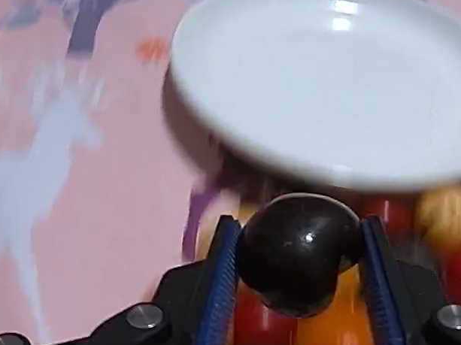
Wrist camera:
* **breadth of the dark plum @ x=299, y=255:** 1 in
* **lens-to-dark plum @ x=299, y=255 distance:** 4 in
